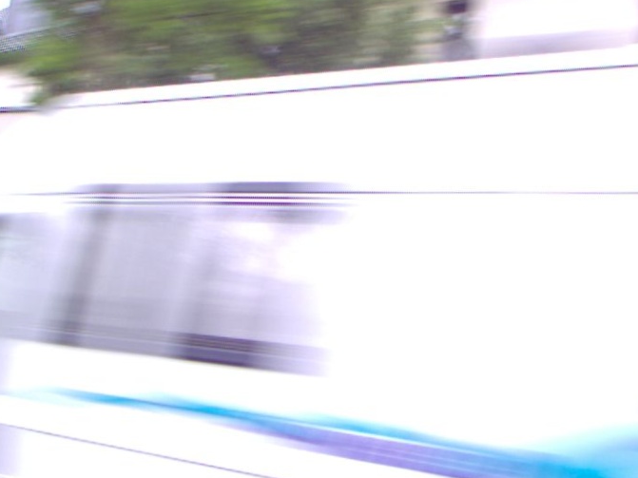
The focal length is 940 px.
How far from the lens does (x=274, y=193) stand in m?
2.76

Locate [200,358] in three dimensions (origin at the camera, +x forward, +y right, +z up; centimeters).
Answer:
(275, -35, -34)

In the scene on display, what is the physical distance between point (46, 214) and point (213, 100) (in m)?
0.72

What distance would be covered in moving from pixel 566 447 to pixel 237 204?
4.00 ft

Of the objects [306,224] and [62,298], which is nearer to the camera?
[306,224]

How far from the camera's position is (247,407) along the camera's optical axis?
2543mm

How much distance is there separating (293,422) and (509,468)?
0.62 meters

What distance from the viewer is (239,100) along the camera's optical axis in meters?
3.01

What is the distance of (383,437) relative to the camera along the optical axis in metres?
2.30

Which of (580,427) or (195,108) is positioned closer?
(580,427)

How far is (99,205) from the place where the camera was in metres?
3.16

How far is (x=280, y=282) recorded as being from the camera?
2.69 metres

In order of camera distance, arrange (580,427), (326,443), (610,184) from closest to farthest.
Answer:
(580,427) → (610,184) → (326,443)

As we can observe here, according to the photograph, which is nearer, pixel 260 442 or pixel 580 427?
pixel 580 427

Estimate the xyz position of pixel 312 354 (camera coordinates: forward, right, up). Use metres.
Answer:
(2.41, -0.02, -0.29)

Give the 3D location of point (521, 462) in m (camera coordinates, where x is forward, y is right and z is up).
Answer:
(2.07, 0.46, -0.49)

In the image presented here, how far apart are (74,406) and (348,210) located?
1.06 meters

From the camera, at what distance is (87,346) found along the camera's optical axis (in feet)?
9.96

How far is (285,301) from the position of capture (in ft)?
8.74

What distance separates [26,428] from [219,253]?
84 cm

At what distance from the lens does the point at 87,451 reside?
9.32ft

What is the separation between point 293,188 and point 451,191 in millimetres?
504

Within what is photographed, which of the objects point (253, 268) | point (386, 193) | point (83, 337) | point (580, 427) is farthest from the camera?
point (83, 337)
